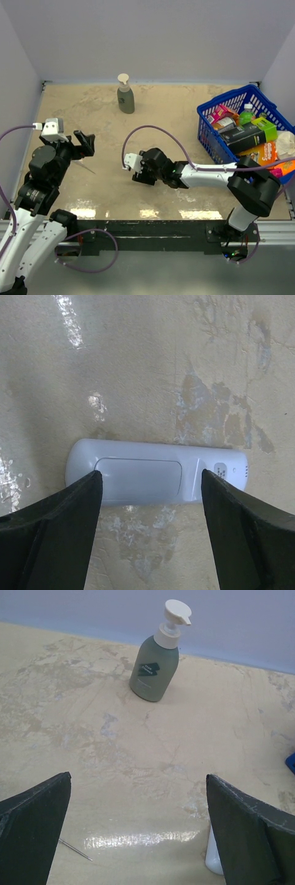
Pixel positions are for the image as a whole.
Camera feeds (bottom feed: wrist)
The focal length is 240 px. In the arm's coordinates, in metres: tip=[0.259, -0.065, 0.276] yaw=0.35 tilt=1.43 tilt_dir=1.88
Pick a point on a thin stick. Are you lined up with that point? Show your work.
Thin stick: at (75, 850)
Going straight down, the gripper lands at: (96, 848)
Gap right in the image ≈ -0.031 m
Gap up in the image ≈ -0.004 m
Image right, in the arm's axes = (cos(yaw), sin(yaw)) = (cos(0.35), sin(0.35)) = (0.939, 0.343)
Image up, in the arm's axes = (-sin(yaw), cos(yaw)) = (-0.343, 0.939)
Move = gap right * image right + gap up * image up = -0.031 * (0.939, 0.343) + (-0.004) * (-0.343, 0.939) = (-0.028, -0.014) m
Target = tip + move = (0.259, -0.065) + (-0.028, -0.014) = (0.231, -0.079) m
Length of the move = sqrt((-0.028)^2 + (-0.014)^2) = 0.031 m
Lined up (within 0.02 m)? 0.031 >= 0.02, so no
